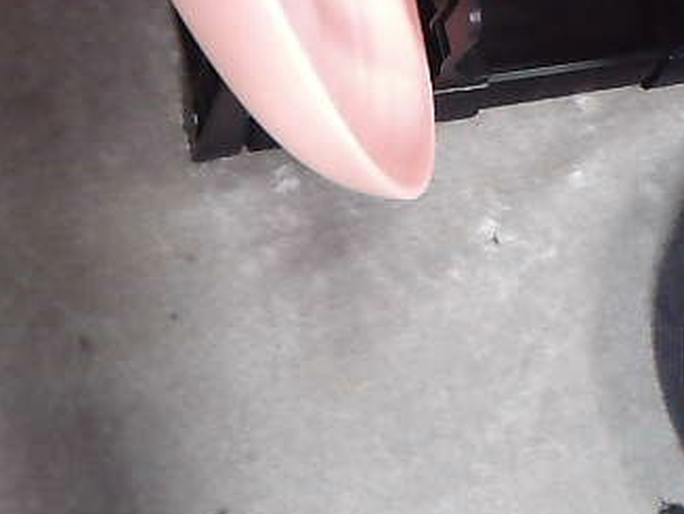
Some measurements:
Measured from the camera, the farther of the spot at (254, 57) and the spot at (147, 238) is the spot at (147, 238).
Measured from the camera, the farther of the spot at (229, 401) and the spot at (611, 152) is the spot at (611, 152).
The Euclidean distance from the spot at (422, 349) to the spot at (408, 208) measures 5.1 centimetres.
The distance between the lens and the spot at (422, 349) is 33.9 centimetres.
